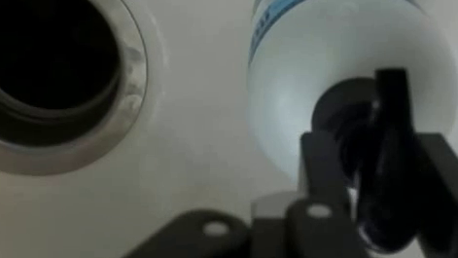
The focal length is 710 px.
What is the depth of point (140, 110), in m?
0.35
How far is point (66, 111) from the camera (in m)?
0.36
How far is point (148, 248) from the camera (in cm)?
11.5
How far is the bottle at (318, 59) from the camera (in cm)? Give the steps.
True size ~ 5.9 cm
Edges: (246, 81), (431, 25)
Size in pixels = sqrt((431 - 246)**2 + (81 - 25)**2) = 193 px
Depth = focal length * true size / size in pixels = 710 * 5.9 / 193 = 21.7 cm
